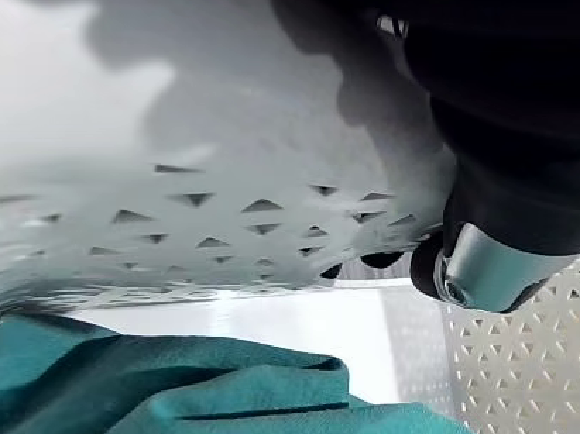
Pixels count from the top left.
Depth reading at the point at (x=376, y=141)? Measure in cm. Number only. Answer: 6.7
how far is the point at (x=147, y=341) from the point at (x=9, y=212) in real life
Measure in cm. Number only. Answer: 7.3
The point at (x=147, y=341) or the point at (x=469, y=171): which one is farther away from the camera? Answer: point at (x=147, y=341)
How far is the point at (x=9, y=212) from me, looking through this camera? Measure in cm. Number only. Answer: 7.3
How far away does the point at (x=326, y=176) sit from the point where this was shot? Measure in cm. Number only. Answer: 7.0
